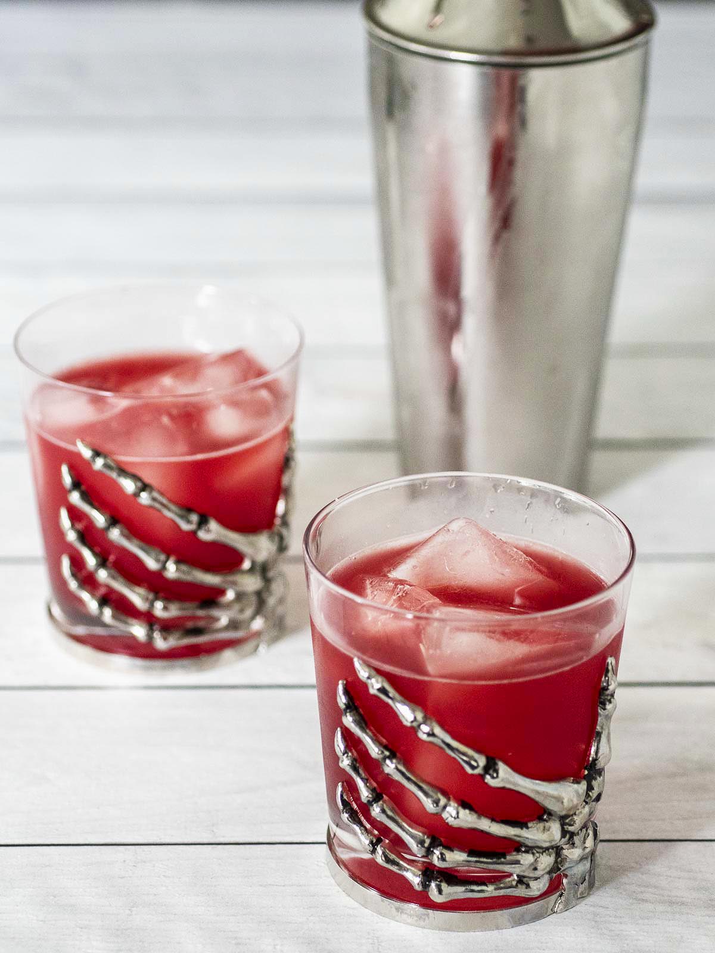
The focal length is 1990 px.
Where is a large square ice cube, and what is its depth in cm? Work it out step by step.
Position in the image: (475, 565)
Endpoints: (406, 554), (555, 584)
Span in pixels = √((555 - 406)² + (584 - 554)²) = 152 px
Physical span ≈ 4.0 cm
Distance = focal length × physical span / span in pixels = 1990 × 4.0 / 152 = 52.4 cm
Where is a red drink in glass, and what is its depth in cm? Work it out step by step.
Position in the image: (462, 688)
Endpoints: (447, 924), (474, 479)
Span in pixels = √((474 - 447)² + (924 - 479)²) = 446 px
Physical span ≈ 11.4 cm
Distance = focal length × physical span / span in pixels = 1990 × 11.4 / 446 = 50.9 cm
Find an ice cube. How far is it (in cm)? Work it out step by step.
Position in the image: (501, 648)
Endpoints: (423, 648), (593, 648)
Span in pixels = 593 - 423 = 170 px
Physical span ≈ 4.1 cm
Distance = focal length × physical span / span in pixels = 1990 × 4.1 / 170 = 48.0 cm
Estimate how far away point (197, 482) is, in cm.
60.3
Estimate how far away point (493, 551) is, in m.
0.529
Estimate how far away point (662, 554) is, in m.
0.695
